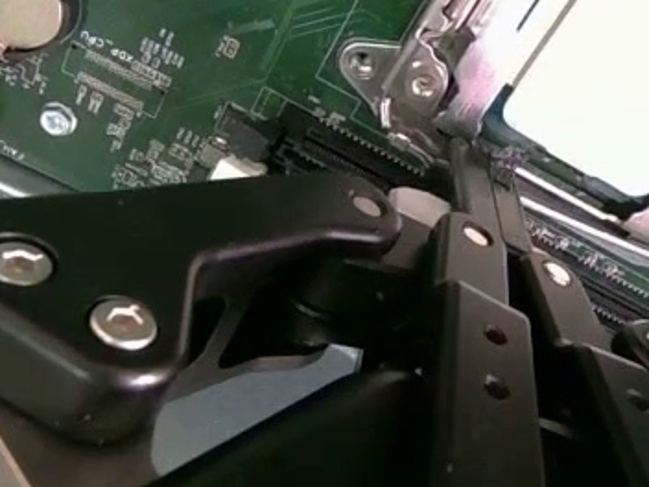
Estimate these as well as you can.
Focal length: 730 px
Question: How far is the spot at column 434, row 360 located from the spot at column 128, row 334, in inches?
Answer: Somewhere around 1.3 inches.

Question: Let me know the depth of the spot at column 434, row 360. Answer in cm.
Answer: Somewhere near 8.5 centimeters.

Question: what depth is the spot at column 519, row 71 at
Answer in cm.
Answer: Roughly 14.0 centimeters.

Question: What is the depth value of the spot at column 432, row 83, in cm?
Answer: About 14.5 centimeters.

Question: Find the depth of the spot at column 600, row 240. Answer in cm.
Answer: I'd estimate 16.4 centimeters.

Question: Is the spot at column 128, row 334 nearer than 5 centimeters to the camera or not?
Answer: No.

